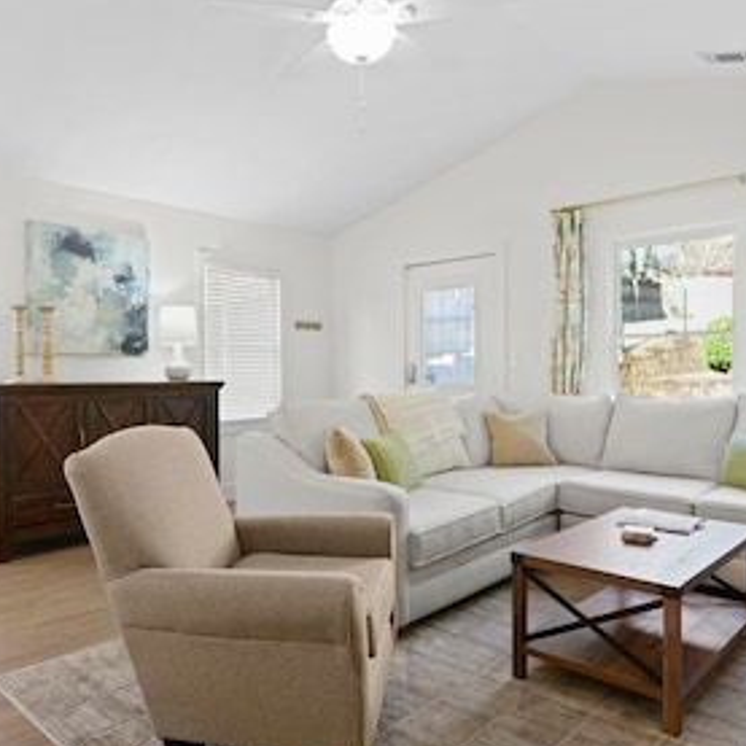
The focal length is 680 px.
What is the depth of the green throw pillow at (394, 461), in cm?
339.8
